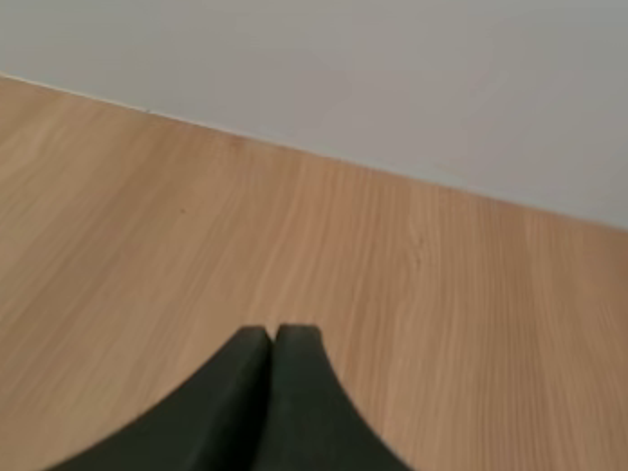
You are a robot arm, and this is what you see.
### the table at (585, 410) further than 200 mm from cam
Yes

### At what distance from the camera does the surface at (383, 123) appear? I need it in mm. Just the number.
490

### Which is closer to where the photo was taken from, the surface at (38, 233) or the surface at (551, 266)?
surface at (38, 233)

